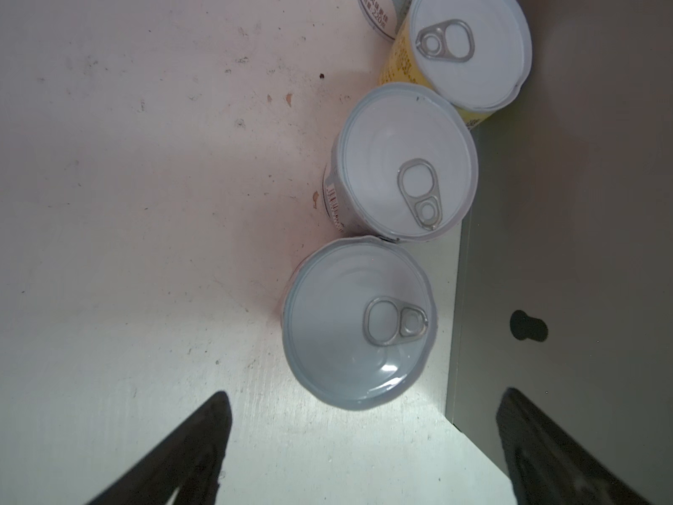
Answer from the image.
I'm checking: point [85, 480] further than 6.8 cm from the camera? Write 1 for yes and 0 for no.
1

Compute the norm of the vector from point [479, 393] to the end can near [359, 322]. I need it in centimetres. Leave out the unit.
9.9

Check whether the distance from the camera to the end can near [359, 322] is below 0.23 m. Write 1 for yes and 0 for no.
1

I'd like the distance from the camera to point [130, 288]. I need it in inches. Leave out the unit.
6.8

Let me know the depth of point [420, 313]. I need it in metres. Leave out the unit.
0.135

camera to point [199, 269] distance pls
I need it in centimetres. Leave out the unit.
17.8

